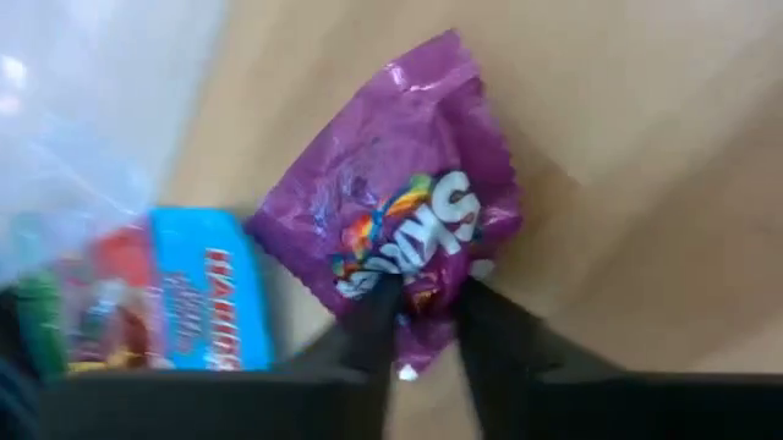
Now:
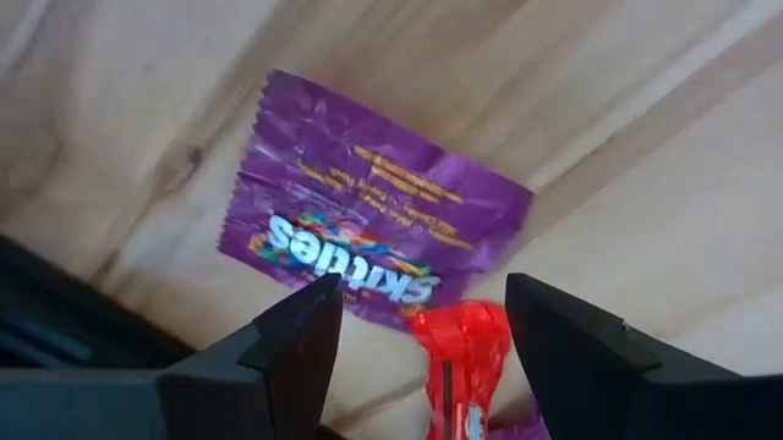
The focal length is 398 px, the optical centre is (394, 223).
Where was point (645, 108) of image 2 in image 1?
out of view
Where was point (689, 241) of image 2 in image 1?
out of view
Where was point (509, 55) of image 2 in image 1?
out of view
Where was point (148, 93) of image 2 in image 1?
out of view
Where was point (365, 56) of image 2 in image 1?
out of view
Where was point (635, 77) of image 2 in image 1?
out of view
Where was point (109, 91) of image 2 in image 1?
out of view
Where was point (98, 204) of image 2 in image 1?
out of view
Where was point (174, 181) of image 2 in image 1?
out of view
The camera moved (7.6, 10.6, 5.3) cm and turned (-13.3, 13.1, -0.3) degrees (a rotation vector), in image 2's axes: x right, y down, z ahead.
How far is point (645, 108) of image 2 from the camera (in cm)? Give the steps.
Match in image 1: out of view, so can't triangulate
Estimated depth ≈ 11.3 cm
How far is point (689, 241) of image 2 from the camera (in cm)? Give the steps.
Match in image 1: out of view, so can't triangulate
Estimated depth ≈ 13.6 cm
